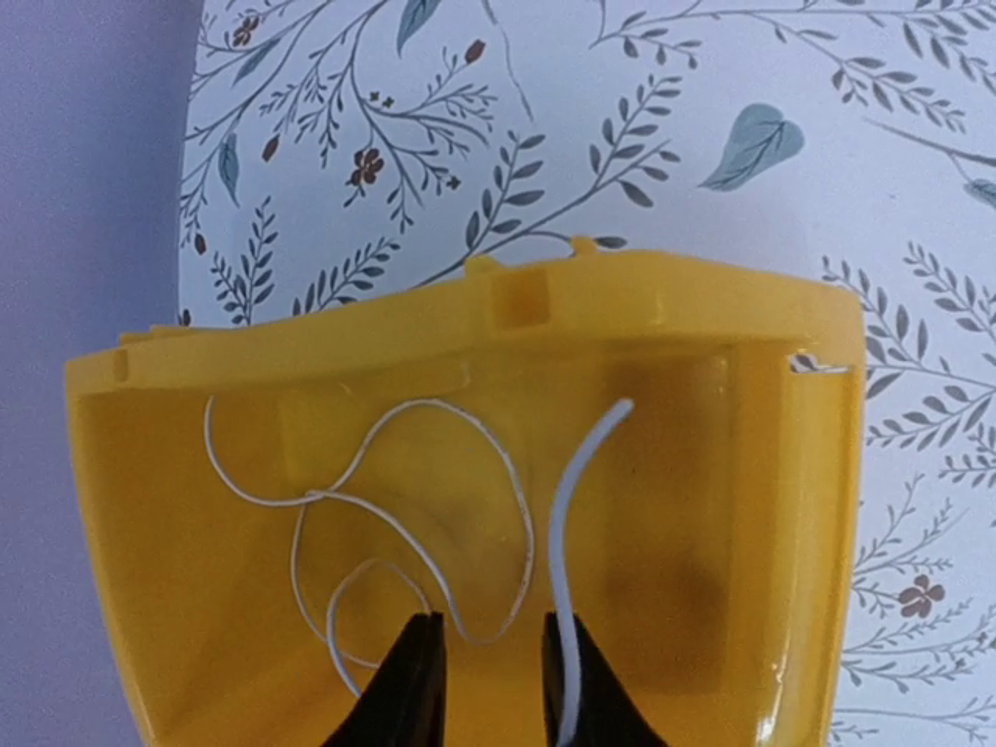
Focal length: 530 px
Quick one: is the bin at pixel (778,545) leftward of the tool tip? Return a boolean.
false
